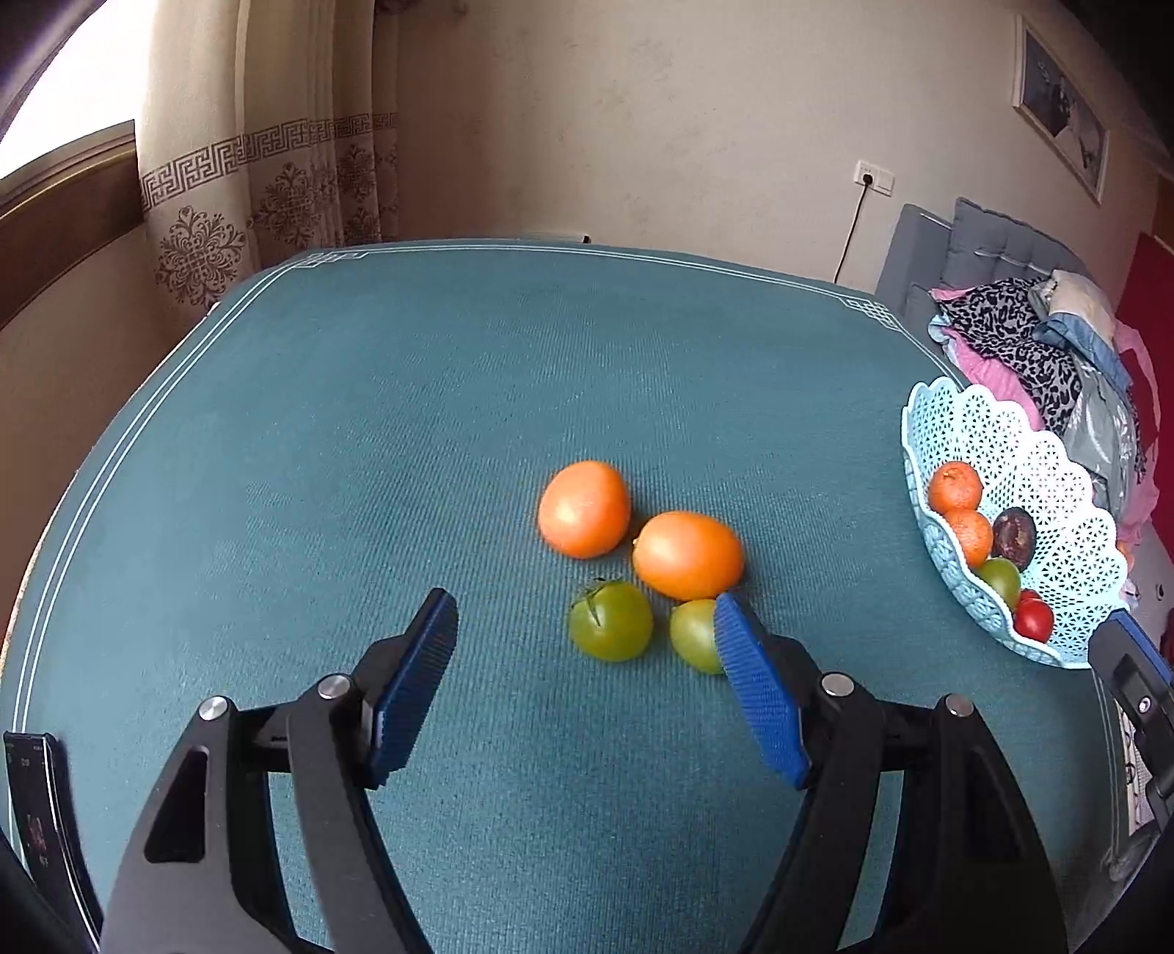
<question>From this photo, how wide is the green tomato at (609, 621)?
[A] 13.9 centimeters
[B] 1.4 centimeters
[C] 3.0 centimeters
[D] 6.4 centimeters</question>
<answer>[C]</answer>
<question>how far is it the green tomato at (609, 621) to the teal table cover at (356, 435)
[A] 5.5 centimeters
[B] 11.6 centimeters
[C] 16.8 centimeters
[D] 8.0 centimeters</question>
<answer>[C]</answer>
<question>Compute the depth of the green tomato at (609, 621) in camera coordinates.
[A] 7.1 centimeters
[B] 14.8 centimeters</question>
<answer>[B]</answer>
